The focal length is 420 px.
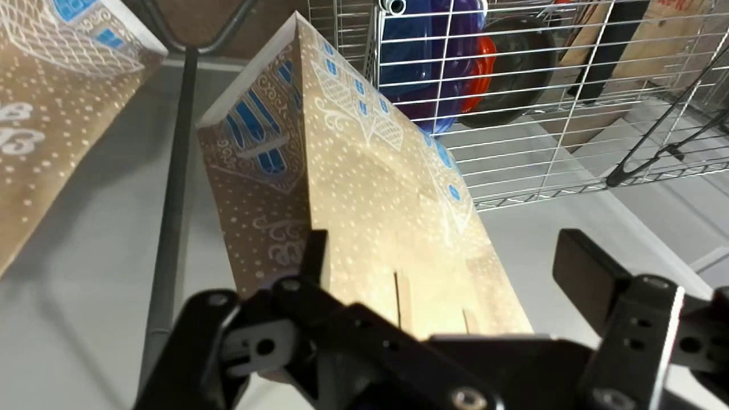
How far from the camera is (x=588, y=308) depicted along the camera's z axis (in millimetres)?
138

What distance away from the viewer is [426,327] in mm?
323

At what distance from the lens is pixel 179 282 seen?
723mm

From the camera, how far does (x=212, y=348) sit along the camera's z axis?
0.09 meters

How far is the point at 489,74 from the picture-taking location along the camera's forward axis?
0.74 metres

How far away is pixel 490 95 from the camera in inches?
33.19

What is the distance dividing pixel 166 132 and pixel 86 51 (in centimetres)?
80.6

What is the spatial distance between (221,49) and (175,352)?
1.37m

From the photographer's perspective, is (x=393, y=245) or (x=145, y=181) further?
(x=145, y=181)

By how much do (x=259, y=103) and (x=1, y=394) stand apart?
54.6cm

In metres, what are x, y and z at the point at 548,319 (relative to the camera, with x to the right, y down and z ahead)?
(0.357, 0.225, 0.826)

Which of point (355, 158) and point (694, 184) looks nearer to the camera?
point (355, 158)

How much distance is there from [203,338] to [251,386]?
0.59 m

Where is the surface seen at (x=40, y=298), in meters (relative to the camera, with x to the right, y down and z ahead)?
(-0.529, 0.150, 0.677)

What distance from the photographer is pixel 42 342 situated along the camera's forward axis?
627 mm

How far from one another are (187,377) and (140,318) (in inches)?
27.52

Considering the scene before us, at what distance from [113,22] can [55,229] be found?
1.957 feet

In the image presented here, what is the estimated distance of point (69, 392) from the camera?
581mm

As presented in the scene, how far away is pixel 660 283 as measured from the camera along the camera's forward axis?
11.6 cm

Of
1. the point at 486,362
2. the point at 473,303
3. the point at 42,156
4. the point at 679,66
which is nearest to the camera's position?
the point at 486,362

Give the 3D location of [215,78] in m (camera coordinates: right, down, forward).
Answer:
(-0.454, -0.381, 1.250)

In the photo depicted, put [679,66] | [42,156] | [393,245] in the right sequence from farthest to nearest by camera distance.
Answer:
[679,66] > [393,245] > [42,156]

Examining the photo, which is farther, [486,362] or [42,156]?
[42,156]
